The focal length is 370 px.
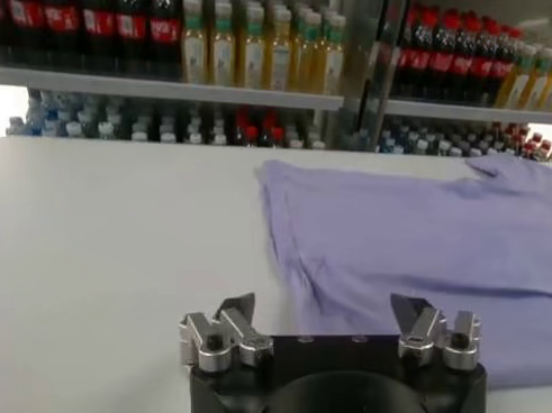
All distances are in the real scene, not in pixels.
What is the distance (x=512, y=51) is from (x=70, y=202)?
1.223 m

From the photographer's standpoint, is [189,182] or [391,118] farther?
[391,118]

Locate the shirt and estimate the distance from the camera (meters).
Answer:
(471, 258), 0.349 meters

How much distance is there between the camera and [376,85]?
0.939 metres

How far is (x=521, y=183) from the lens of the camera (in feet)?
1.647

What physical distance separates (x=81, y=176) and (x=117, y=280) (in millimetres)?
168

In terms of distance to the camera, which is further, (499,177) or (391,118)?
(391,118)

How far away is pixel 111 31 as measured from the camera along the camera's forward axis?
2.869 feet

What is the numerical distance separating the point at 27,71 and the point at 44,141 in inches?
21.79

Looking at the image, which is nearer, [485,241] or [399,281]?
[399,281]

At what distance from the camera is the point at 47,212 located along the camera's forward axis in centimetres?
34.6

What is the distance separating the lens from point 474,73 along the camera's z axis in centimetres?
106.9

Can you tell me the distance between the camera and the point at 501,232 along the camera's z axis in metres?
0.395

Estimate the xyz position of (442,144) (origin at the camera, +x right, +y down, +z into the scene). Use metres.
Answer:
(0.542, -0.203, 1.171)

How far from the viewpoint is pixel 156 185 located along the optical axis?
0.401 m

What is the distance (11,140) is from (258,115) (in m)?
0.753

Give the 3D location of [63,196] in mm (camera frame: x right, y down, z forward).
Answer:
(-202, -9, 368)

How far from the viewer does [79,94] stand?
1123 millimetres
